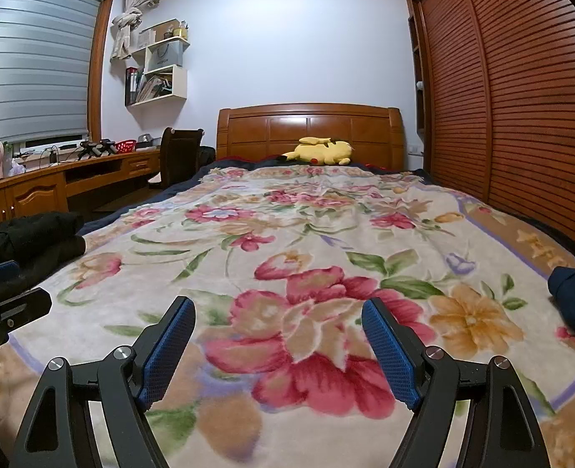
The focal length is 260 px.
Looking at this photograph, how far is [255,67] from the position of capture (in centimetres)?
178.9

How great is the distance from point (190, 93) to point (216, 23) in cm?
70.8

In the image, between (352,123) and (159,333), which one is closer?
(159,333)

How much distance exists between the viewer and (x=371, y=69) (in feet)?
5.589

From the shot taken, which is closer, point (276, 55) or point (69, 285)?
point (69, 285)

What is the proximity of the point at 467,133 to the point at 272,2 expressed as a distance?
1.892 m

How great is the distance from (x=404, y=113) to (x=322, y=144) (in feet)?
2.397

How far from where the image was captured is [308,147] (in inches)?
65.43

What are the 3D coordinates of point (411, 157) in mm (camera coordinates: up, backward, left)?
(570, -1807, -935)

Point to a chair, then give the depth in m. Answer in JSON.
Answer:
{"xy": [180, 148], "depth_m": 1.424}

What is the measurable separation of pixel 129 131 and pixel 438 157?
2.422 metres

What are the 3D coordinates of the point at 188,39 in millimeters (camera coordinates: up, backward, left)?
(1698, -1757, 857)

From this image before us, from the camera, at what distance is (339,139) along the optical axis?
176.8 cm

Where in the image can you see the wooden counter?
(50, 185)

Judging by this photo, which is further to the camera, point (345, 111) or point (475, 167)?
point (345, 111)

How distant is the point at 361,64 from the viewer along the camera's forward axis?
170.5cm

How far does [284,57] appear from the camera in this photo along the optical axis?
5.754 ft

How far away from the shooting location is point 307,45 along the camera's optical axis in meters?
1.713

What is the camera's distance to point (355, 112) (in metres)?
1.746

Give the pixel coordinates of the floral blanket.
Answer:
(322, 240)
